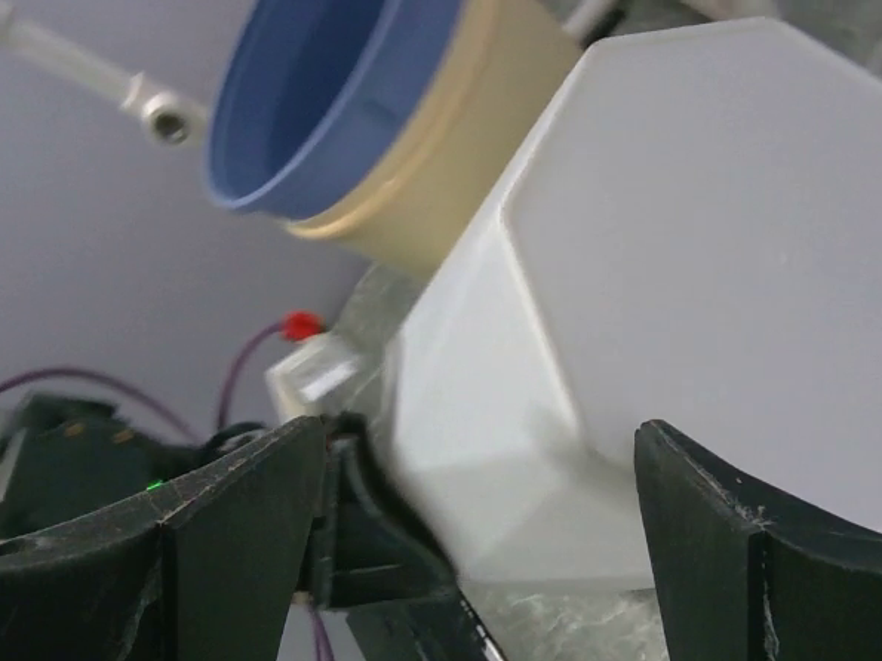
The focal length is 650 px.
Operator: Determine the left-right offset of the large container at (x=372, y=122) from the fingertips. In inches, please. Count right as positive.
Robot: -2.5
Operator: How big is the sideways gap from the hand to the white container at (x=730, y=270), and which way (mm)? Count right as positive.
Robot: +71
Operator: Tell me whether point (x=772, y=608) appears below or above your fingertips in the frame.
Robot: below
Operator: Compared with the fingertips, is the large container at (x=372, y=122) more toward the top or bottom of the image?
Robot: top
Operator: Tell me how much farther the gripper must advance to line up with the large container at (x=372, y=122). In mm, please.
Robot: 224
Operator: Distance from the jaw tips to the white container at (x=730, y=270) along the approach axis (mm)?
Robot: 57
